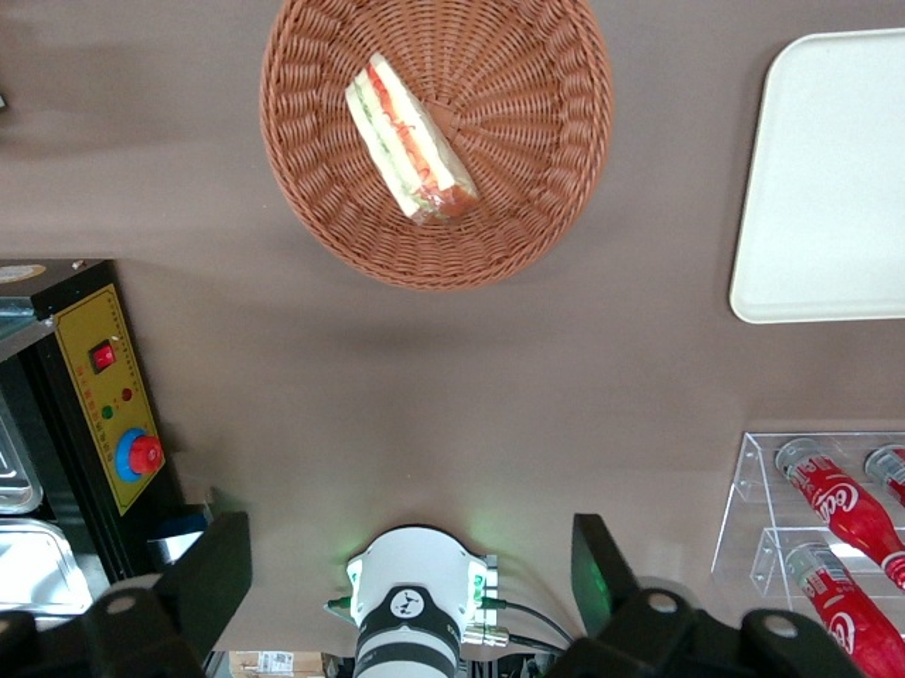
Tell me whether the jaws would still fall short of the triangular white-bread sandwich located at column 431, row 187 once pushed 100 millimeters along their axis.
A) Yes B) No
A)
